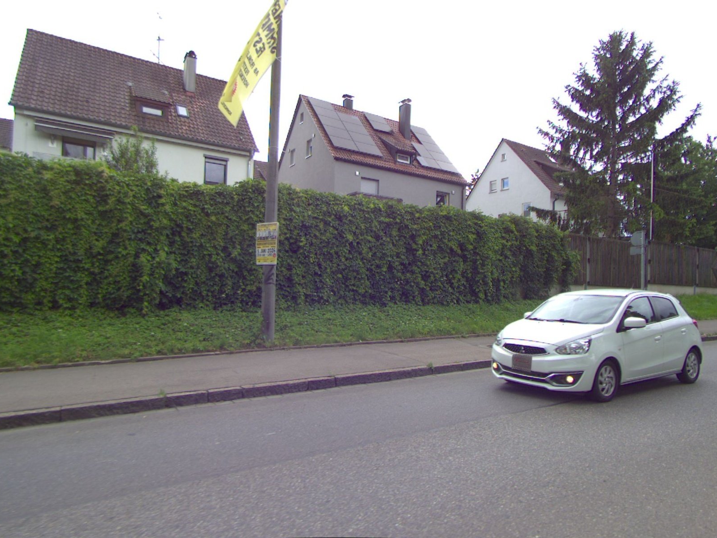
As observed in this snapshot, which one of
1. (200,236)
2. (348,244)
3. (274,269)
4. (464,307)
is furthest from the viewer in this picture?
(464,307)

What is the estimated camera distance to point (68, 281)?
8.69 metres

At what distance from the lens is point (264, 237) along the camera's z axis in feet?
30.0

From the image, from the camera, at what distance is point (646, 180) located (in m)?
24.7

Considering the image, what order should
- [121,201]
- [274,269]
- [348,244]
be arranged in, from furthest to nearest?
[348,244] > [274,269] > [121,201]

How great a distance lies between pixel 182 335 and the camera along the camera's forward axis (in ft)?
28.6

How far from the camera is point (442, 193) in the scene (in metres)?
30.3

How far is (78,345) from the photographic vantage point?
297 inches

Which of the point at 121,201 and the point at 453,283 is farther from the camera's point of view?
the point at 453,283

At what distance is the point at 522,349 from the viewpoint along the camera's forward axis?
7012 mm

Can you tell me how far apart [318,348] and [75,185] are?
606cm

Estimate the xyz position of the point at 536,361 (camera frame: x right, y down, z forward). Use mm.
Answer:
(2649, 1325, 6680)

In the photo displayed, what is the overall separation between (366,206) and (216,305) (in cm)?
514

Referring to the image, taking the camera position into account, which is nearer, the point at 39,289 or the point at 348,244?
the point at 39,289

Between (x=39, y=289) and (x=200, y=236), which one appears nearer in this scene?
(x=39, y=289)

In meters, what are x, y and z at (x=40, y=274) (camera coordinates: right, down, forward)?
(-6.35, 0.10, 8.58)

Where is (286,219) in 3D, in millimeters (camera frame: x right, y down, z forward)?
(-1880, -1227, 11451)

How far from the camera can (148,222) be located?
9.60 meters

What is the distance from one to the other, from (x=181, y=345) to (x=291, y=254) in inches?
155

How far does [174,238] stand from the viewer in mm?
10010

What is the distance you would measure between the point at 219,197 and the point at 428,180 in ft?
67.2

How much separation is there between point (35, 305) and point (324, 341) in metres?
5.84

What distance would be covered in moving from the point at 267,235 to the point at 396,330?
157 inches
